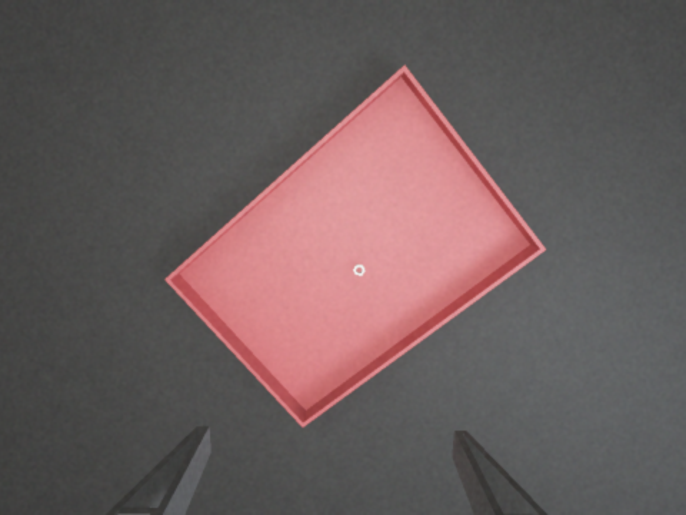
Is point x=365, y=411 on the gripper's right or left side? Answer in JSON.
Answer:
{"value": "right"}
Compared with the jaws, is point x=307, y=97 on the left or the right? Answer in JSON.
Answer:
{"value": "left"}
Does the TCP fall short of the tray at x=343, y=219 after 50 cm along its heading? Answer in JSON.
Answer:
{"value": false}
